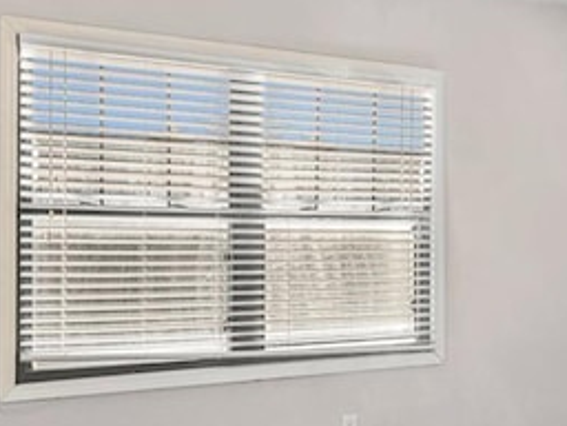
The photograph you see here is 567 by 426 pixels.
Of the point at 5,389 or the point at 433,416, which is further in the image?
the point at 433,416

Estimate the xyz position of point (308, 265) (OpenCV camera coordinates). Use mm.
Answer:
(127, 242, 3644)

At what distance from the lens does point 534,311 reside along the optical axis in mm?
4041

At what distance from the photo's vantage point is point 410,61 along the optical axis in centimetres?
382

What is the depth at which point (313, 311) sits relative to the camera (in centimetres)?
364

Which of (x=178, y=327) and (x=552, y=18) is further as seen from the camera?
(x=552, y=18)

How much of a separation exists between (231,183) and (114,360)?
88cm

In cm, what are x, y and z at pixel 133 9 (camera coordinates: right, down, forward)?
(-59, -82, 335)

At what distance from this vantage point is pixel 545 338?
4062 millimetres

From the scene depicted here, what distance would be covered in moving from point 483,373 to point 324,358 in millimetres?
896

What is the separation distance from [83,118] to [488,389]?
233 cm

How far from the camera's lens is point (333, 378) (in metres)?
3.63

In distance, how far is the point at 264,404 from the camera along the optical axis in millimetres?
3494

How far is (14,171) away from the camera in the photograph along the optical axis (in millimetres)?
3163

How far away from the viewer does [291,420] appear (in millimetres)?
3535

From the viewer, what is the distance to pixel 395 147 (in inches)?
150

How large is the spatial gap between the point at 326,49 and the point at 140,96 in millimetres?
881

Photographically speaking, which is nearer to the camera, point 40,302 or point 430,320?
point 40,302

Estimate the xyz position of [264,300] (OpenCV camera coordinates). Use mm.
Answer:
(-74, 395, 3561)

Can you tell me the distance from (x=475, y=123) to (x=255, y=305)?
57.3 inches

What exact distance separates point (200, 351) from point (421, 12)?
194cm
